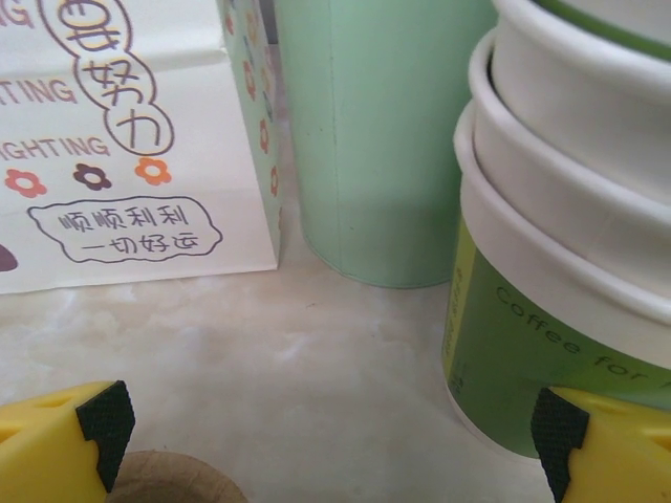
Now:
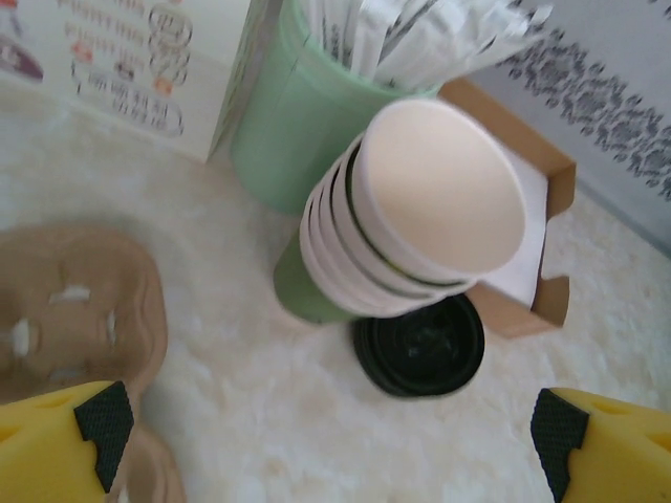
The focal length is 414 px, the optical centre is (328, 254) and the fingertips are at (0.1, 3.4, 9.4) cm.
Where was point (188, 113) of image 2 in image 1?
[214, 203]
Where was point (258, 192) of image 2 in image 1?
[370, 273]
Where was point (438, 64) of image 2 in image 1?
out of view
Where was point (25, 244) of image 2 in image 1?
out of view
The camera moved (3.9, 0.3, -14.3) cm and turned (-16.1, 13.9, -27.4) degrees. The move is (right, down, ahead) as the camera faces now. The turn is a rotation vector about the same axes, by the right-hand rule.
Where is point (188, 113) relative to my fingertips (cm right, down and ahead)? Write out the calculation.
Match in image 1: (214, 203)
Lens distortion: small
Corrected for the turn = (214, 203) rotated by (16.1, -13.9, 27.4) degrees = (158, -16)
Parallax in y = -16 - 113 = -129 px
Pixels from centre = -16 - 254 = -270 px
Depth = (focal length × move down - pixels from centre × move ahead) / parallax = (414 × 0.3 - (-270) × (-14.3)) / (-129) = (124.2 - 3861) / (-129) = -3736.8 / (-129) = 29.0 cm
Right of the camera ≈ -9.9 cm
Down from the camera ≈ -10.0 cm
From the fingertips = (right, down, depth) - fingertips = (-9.9, -10.0, 29.0) - (0.1, 3.4, 9.4) = (-10.0, -13.4, 19.6) cm
If I closed now, would that point be between the fingertips? no
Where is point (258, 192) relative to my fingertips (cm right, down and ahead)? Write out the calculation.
Match in image 1: (370, 273)
Lens distortion: small
Corrected for the turn = (370, 273) rotated by (16.1, -13.9, 27.4) degrees = (286, 152)
Parallax in y = 152 - 192 = -40 px
Pixels from centre = 152 - 254 = -102 px
Depth = (focal length × move down - pixels from centre × move ahead) / parallax = (414 × 0.3 - (-102) × (-14.3)) / (-40) = (124.2 - 1458.6) / (-40) = -1334.4 / (-40) = 33.4 cm
Right of the camera = (x - centre x) × depth / focal length = (258 - 328) × 33.4 / 414 = -5.6 cm
Down from the camera = (y - centre y) × depth / focal length = (192 - 254) × 33.4 / 414 = -5.0 cm
From the fingertips = (right, down, depth) - fingertips = (-5.6, -5.0, 33.4) - (0.1, 3.4, 9.4) = (-5.7, -8.4, 24.0) cm
If I closed now, would that point be between the fingertips? no
